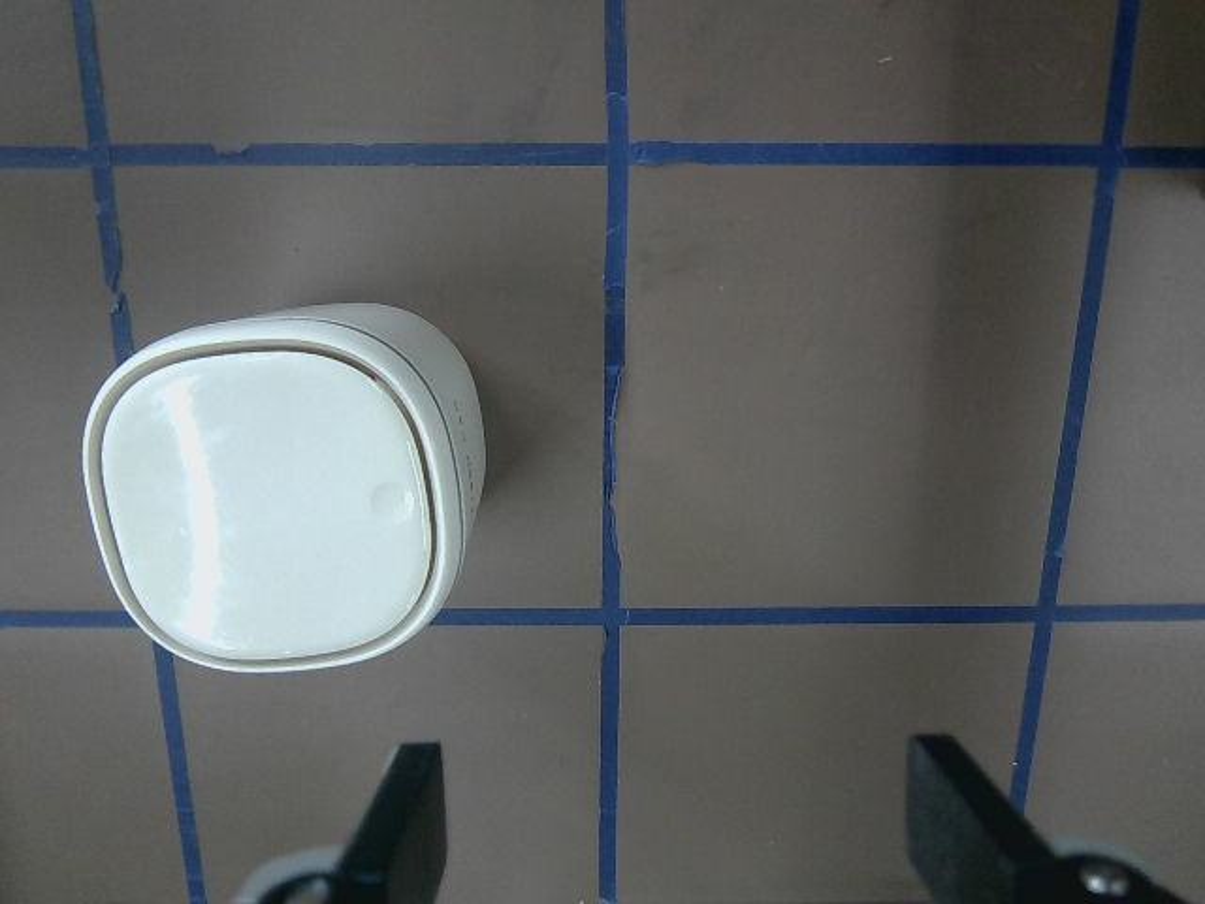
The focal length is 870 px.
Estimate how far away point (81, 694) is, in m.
0.481
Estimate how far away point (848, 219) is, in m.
0.424
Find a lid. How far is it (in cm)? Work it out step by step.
Pixel: (266, 479)
Edge pixels: (108, 524), (423, 485)
Size in the image = sqrt((423 - 108)**2 + (524 - 485)**2) = 317 px
Real size ~ 11.4 cm
Distance = focal length * real size / size in the image = 870 * 11.4 / 317 = 31.3 cm
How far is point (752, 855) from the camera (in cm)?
51.8
